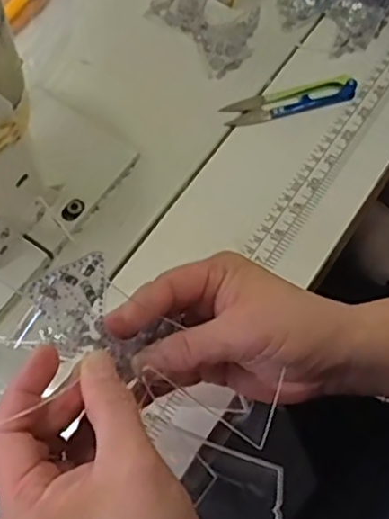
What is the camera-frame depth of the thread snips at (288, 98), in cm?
50.3
